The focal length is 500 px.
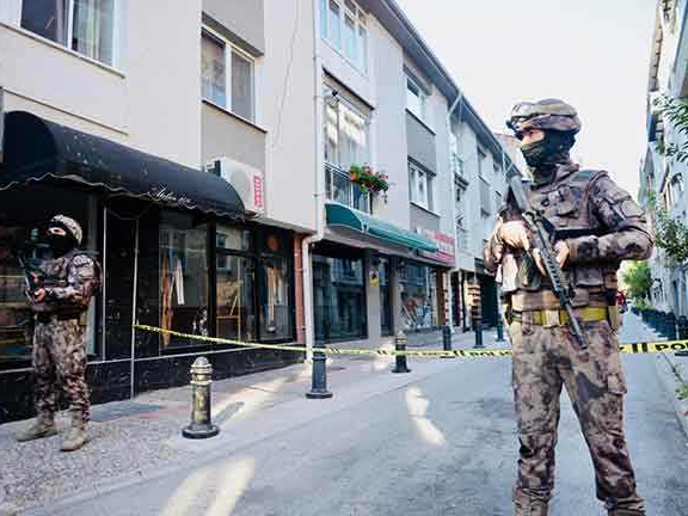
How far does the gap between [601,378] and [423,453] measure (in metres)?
2.35

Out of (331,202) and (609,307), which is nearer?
(609,307)

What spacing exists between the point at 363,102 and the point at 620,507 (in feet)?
42.7

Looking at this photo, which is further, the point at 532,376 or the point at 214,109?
the point at 214,109

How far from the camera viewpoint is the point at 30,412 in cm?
578

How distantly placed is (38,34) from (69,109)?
1005 millimetres

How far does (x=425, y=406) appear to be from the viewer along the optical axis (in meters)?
6.52

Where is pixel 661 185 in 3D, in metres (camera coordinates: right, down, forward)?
(20.17, -4.60, 31.91)

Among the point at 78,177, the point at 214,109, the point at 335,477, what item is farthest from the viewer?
the point at 214,109

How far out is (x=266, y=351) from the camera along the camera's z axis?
1003cm

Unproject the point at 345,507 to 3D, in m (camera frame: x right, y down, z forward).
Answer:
(0.01, 1.63, 3.26)

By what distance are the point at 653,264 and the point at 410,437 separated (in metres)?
60.7

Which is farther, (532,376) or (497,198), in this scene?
(497,198)

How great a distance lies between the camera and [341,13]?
1356cm

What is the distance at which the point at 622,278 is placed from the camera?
2615 inches

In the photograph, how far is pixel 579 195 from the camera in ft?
8.83

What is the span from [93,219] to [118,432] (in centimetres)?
314

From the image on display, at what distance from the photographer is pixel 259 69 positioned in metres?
10.3

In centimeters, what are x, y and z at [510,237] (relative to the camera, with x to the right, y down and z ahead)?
(92, -12, 276)

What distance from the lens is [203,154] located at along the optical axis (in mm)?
8504

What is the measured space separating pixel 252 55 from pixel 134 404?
23.5 ft

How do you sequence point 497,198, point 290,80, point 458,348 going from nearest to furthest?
1. point 290,80
2. point 458,348
3. point 497,198

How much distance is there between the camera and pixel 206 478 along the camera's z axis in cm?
391
